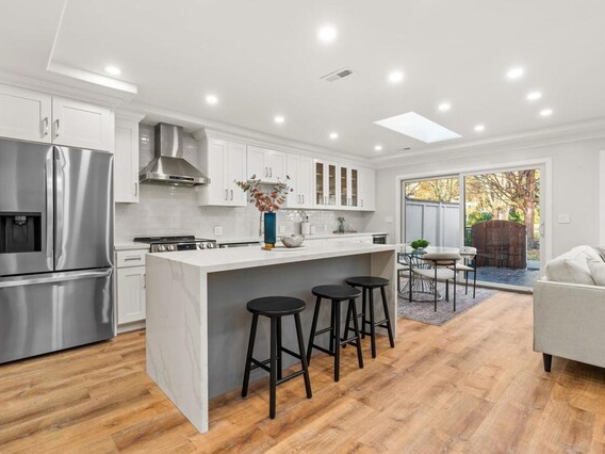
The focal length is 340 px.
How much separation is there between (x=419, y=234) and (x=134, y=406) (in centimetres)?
589

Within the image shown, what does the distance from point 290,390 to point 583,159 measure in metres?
5.10

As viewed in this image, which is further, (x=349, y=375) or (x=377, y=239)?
(x=377, y=239)

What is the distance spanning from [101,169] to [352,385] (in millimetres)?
2924

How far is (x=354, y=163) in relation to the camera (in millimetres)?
6705

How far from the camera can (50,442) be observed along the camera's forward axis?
68.6 inches

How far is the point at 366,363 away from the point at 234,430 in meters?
1.24

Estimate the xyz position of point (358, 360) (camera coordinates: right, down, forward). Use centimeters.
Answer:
(45, 107, 271)

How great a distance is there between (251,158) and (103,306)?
2.75 m

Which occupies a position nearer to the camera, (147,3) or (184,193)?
(147,3)

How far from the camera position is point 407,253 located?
4.70 m

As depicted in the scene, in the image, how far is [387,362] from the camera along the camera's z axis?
9.03 ft

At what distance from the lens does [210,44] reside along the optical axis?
8.08ft

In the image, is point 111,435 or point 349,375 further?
point 349,375

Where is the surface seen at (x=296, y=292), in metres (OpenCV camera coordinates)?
(-0.05, 0.54, 2.74)

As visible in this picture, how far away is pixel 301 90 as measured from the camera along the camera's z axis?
11.0 feet

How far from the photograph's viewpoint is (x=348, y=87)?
3.30 meters

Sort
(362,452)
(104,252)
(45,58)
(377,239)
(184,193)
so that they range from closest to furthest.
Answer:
(362,452), (45,58), (104,252), (184,193), (377,239)

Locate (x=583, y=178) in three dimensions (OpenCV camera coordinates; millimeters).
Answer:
(3881, -670, 4743)

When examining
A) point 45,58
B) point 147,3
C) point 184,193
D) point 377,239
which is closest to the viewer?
point 147,3

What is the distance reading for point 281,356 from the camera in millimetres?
2518

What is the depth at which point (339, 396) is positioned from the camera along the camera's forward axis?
2218mm

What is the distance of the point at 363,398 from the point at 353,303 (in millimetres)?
686
